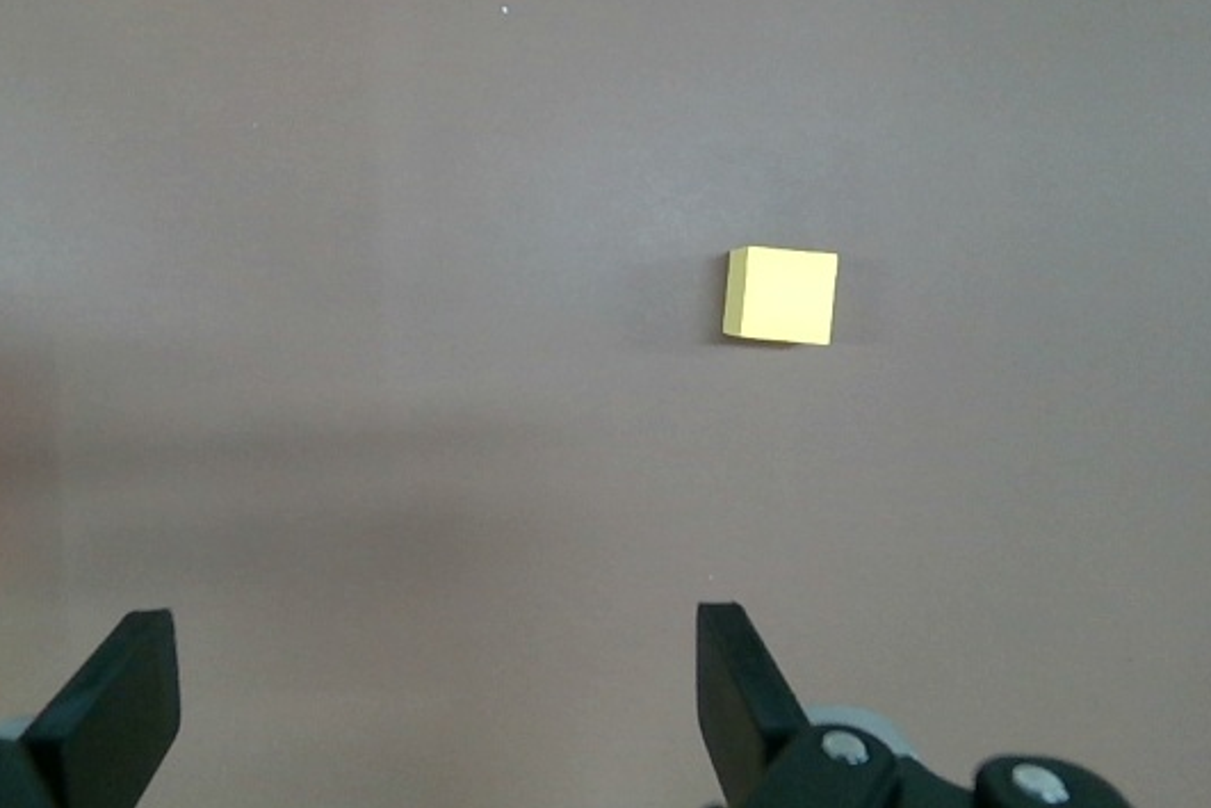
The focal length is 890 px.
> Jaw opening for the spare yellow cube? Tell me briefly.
About 0.072 m.
